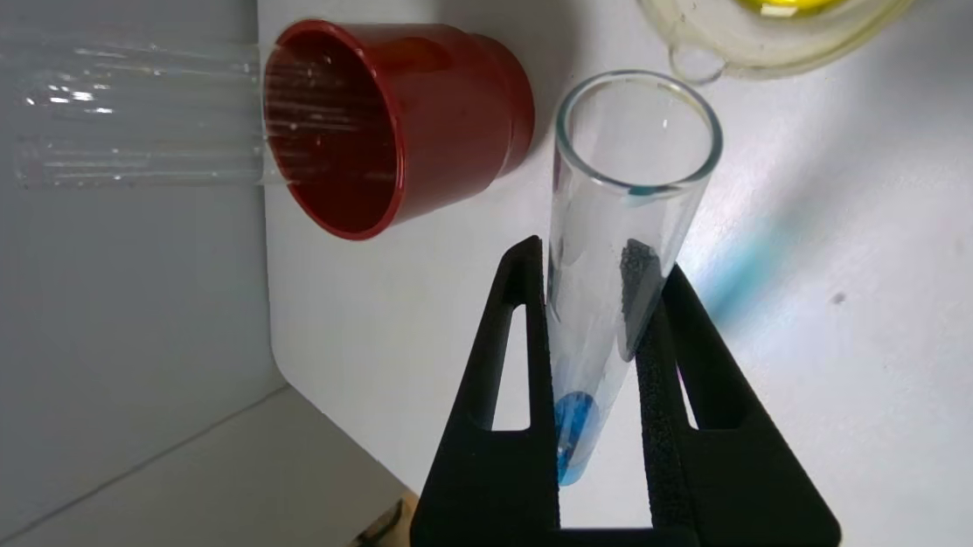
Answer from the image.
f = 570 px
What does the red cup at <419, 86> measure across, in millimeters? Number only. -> 77
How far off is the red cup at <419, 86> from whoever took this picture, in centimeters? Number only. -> 20.3
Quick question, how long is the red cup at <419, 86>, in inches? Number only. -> 4.5
